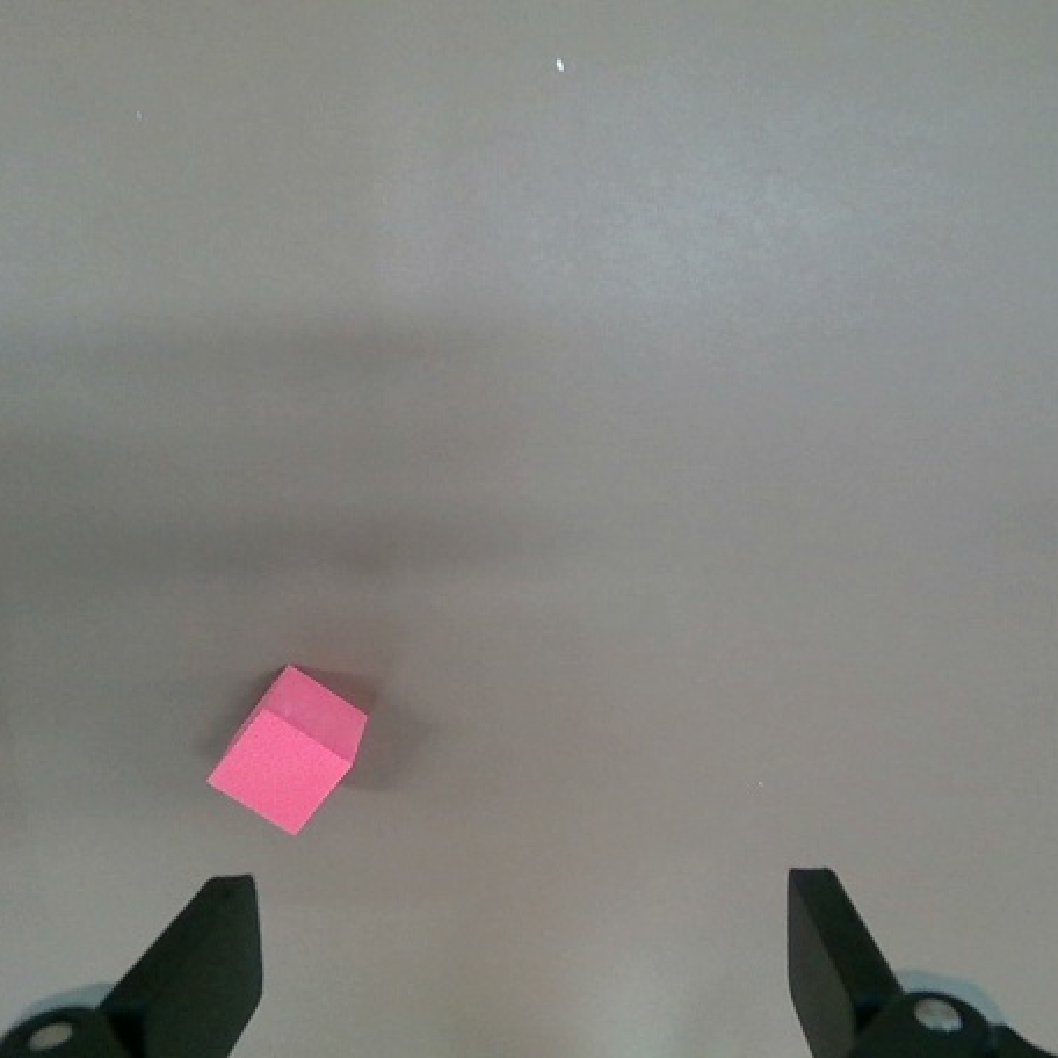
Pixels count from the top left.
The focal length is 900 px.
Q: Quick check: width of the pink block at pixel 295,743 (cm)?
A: ~6.0 cm
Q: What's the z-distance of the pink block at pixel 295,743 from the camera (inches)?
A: ~20.0 in
